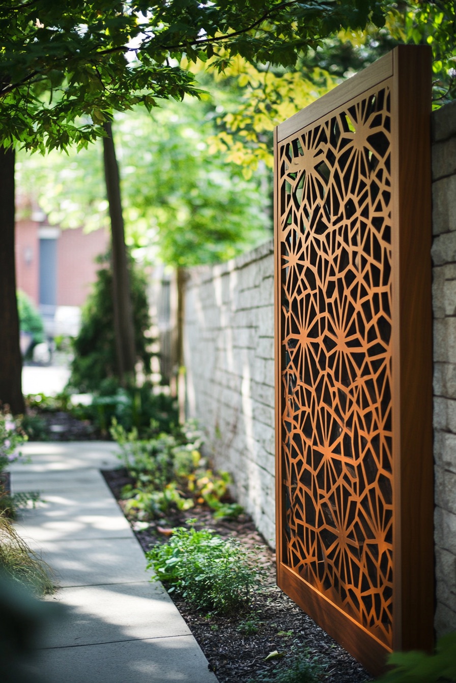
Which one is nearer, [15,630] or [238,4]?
[15,630]

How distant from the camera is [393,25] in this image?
491 cm

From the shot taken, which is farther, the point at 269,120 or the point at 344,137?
the point at 269,120

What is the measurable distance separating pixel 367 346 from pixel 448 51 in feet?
7.34

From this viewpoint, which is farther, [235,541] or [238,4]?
[235,541]

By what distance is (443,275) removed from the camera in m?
2.31

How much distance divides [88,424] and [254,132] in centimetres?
484

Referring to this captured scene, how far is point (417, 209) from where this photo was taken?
233 centimetres

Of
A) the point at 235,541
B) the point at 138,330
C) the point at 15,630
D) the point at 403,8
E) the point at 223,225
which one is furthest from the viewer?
the point at 223,225

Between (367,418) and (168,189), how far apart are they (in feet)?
31.4

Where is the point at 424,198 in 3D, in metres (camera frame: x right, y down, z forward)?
(0.72, -0.53, 2.34)

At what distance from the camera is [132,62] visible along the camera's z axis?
10.7 feet

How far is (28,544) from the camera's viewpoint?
13.3ft

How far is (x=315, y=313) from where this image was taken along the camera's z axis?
308 cm

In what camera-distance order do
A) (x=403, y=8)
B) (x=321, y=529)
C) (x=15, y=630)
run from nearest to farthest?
1. (x=15, y=630)
2. (x=321, y=529)
3. (x=403, y=8)

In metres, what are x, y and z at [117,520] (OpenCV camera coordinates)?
(-0.83, 1.35, 4.80)

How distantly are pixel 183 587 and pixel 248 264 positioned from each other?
2560mm

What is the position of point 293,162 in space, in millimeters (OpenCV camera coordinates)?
(342, -931, 3309)

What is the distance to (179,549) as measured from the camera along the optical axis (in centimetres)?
372

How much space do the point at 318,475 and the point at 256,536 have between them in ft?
4.96

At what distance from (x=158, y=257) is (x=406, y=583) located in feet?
33.7

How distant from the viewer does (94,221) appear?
546 inches

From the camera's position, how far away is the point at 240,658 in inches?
108
